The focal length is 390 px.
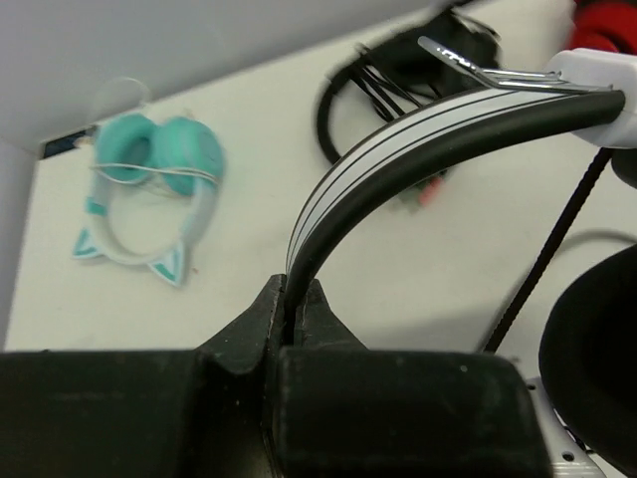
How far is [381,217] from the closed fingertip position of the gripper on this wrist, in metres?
0.268

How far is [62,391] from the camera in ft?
0.105

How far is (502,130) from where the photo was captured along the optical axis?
83 millimetres

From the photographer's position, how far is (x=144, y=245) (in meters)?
0.482

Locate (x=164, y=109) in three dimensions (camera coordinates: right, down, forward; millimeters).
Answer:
(-209, -191, 555)

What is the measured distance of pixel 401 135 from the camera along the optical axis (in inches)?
3.79

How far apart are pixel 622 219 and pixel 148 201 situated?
0.511 metres

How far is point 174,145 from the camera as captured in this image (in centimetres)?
42.5

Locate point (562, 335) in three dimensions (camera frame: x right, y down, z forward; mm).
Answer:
(112, 41, 172)

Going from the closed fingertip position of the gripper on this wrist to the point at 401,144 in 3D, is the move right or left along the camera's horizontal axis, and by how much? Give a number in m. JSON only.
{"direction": "right", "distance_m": 0.027}

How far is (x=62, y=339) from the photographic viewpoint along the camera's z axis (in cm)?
47.6

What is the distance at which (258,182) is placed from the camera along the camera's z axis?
46.2 cm

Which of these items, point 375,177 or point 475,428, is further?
point 375,177

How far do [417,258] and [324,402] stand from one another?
14.18 inches

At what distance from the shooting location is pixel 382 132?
0.103 meters

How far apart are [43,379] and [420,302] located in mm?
356

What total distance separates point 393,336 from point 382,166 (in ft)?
0.961

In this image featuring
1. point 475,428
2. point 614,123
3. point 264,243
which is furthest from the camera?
point 264,243

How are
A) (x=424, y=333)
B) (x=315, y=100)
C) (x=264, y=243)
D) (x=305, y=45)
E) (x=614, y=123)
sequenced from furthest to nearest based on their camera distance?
(x=305, y=45)
(x=315, y=100)
(x=264, y=243)
(x=424, y=333)
(x=614, y=123)

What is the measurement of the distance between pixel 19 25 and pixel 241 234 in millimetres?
349

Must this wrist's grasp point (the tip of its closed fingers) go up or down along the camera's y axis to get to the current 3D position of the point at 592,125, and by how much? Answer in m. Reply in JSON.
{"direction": "up", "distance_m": 0.043}

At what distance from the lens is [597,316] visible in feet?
0.550

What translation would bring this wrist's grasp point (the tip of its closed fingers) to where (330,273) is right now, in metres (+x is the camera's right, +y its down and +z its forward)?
(0.026, 0.014, 0.250)

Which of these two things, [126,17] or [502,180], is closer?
[502,180]

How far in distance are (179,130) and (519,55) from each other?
1.235 ft

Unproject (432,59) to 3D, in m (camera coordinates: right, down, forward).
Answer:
(0.120, -0.181, 0.383)

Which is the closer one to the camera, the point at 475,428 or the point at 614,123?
the point at 475,428
